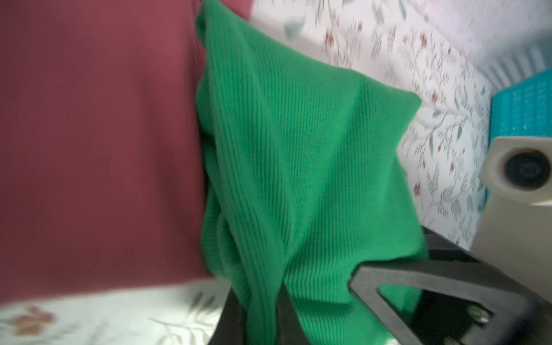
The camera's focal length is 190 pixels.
what depth is the point at [42, 302] at
Report lengths in cm. Roughly is fine. ~9 centimetres
Is the point at [335, 277] nearer to the point the photo was taken from than the point at [475, 96]? yes
Estimate how far from the lens the point at [431, 293] is. Report lengths in cm. Roughly is fine. ~11 centimetres
Is distance camera to the point at [95, 41] smaller than 6 centimetres? no
Could you work out the distance between the point at [109, 313] and the point at [68, 74] in cm? Roughly is fine. ~11 centimetres
At what distance from the camera does the point at [68, 74] appear in cm? Roughly is fine. ~9 centimetres
How far does the point at [109, 313] lie from the point of view of this shot in cm? Roughly is fine. ~10 centimetres
